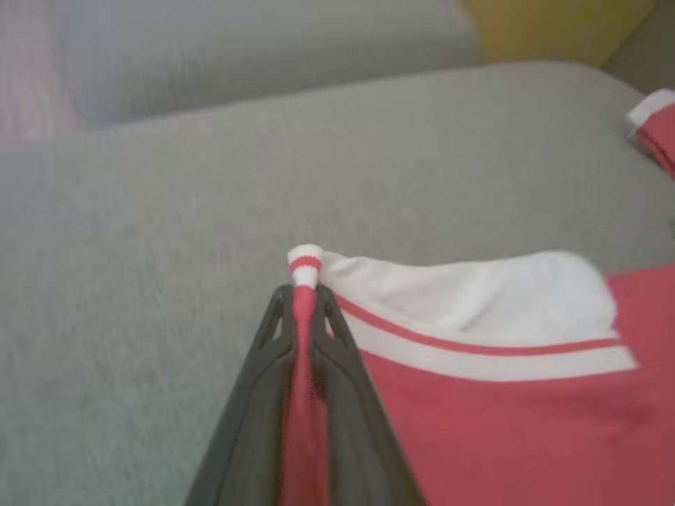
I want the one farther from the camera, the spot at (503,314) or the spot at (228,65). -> The spot at (228,65).
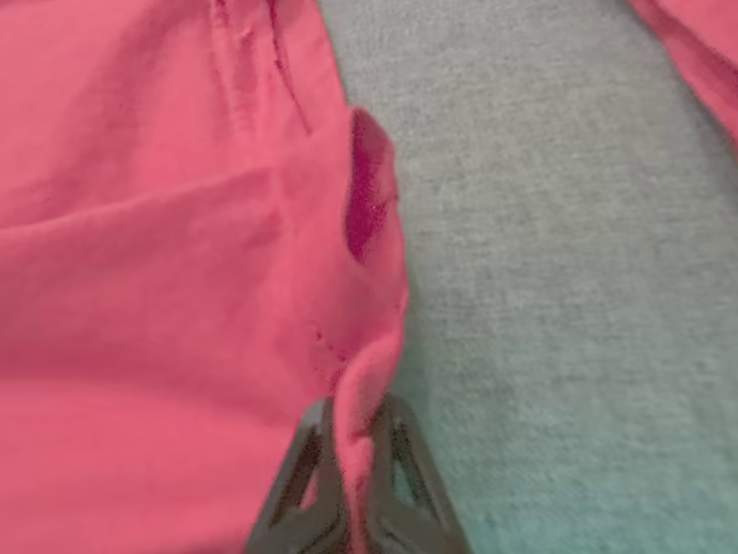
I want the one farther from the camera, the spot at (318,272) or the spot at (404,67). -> The spot at (404,67).
